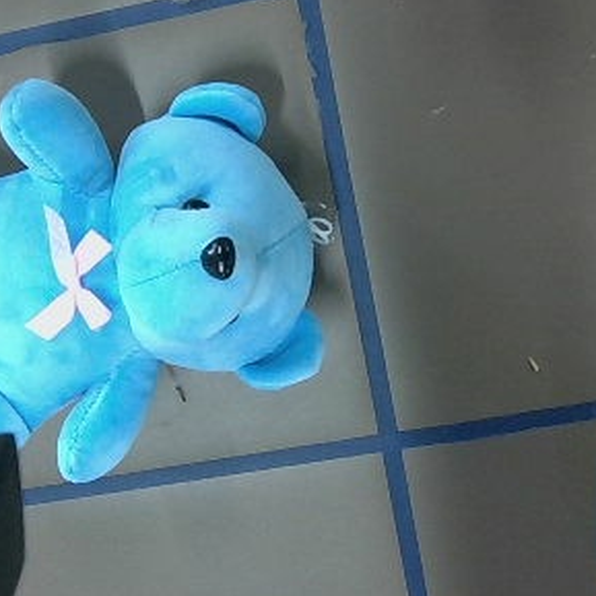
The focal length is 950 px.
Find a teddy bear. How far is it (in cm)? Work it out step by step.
Position in the image: (97, 283)
Edges: (0, 103), (147, 411)
Size in pixels = √((147 - 0)² + (411 - 103)²) = 341 px
Actual size ≈ 15.4 cm
Distance from the camera = focal length × actual size / size in pixels = 950 × 15.4 / 341 = 42.9 cm
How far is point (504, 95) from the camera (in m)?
0.445
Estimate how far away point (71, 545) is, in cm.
50.3
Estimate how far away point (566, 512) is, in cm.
47.2
